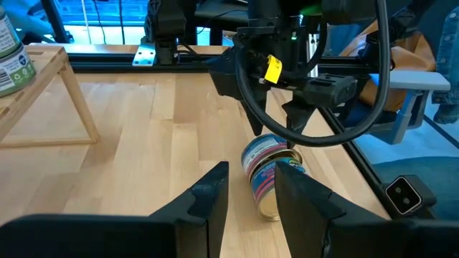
With the label as the fixed target, is the blue-and-red labelled tin at (267, 147) moved down or up in the image? Answer in JSON.
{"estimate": "up"}
I need the green-labelled tuna tin at (18, 72) at the label. Do I move it left or right in the picture? Answer in JSON.
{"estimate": "right"}
If the gripper moves 10 inches straight forward, do its fingertips overshoot the position level with the green-labelled tuna tin at (18, 72)? Answer in JSON.
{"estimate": true}
Quick one: down or up in the image to get the gripper lined up with the green-labelled tuna tin at (18, 72)? Answer in JSON.
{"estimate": "up"}
gripper close to the blue-and-red labelled tin at (267, 147): should it move right or left to back off? Answer in JSON.
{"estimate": "left"}
